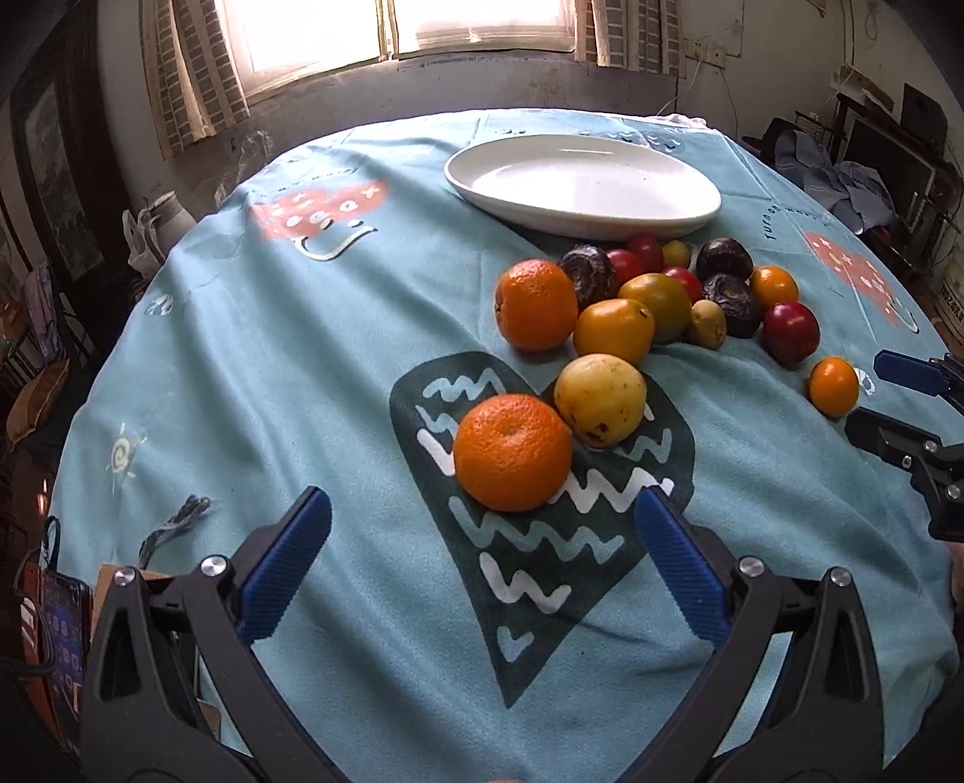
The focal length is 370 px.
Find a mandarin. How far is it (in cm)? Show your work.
Position in the image: (513, 452)
Opposite edges: (452, 453), (572, 453)
Size in the image = 572 − 452 = 120 px
Physical size ≈ 4.4 cm
Depth = focal length × physical size ÷ size in the image = 370 × 4.4 ÷ 120 = 13.6 cm
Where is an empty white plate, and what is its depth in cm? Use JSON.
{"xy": [578, 187], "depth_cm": 31.7}
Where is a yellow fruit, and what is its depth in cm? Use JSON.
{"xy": [599, 397], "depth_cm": 13.9}
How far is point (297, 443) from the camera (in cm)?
16.1
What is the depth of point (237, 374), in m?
0.18
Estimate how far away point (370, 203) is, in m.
0.31
